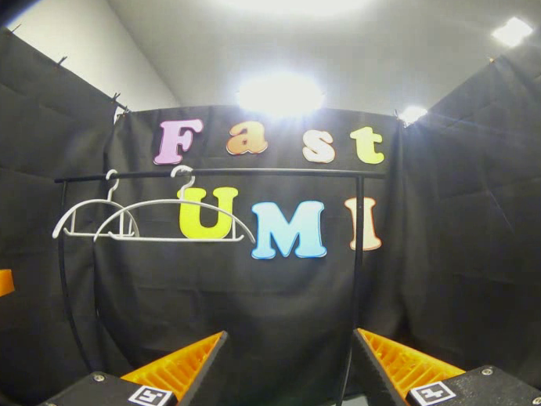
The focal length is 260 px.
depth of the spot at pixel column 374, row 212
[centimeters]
118.9cm
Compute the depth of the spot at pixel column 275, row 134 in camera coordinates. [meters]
1.329m
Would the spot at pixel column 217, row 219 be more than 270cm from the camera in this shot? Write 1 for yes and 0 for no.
0
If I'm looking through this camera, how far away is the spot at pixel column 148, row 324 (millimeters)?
984mm
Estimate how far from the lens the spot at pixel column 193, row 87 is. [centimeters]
271.3cm
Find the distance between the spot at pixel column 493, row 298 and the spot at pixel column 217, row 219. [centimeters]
120.8cm
